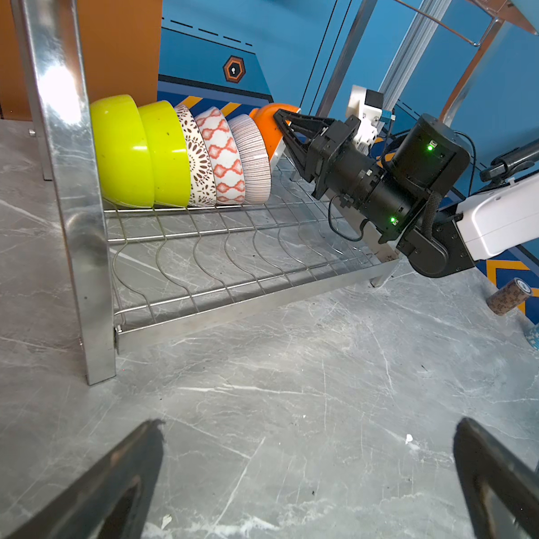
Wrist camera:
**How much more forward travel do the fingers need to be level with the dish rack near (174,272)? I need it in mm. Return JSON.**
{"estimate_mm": 252}

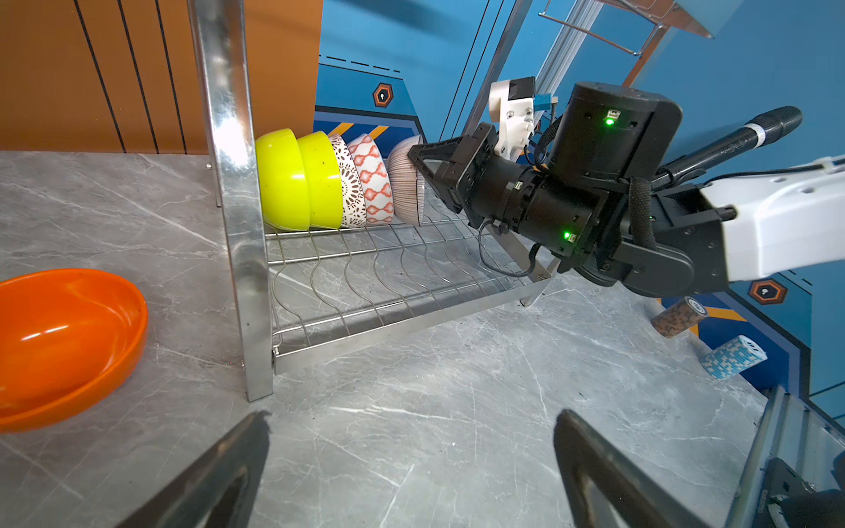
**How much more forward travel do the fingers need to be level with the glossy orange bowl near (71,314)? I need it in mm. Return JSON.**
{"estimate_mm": 127}

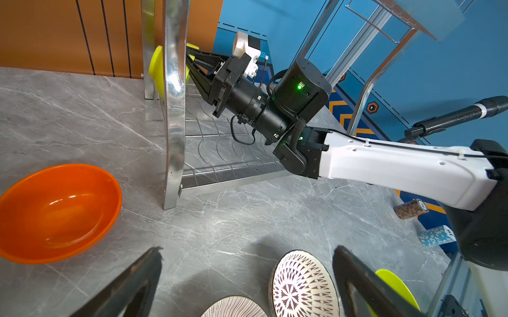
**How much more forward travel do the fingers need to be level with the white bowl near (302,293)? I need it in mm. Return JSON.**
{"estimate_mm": 104}

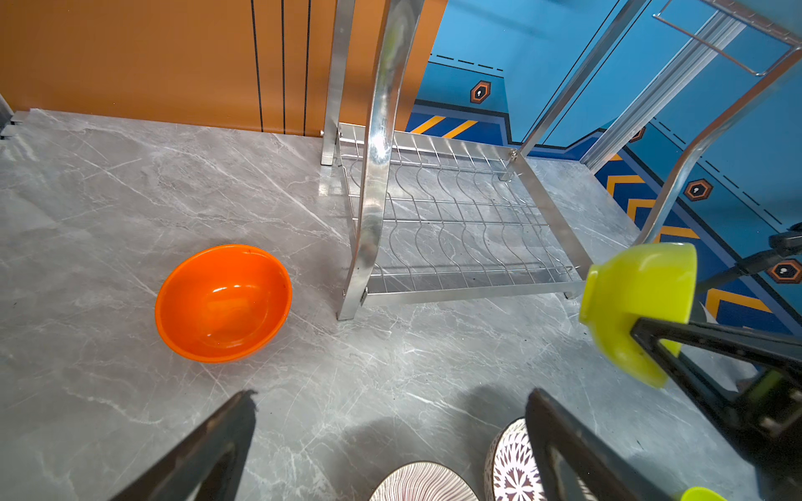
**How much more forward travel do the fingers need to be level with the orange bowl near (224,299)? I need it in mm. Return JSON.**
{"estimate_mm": 171}

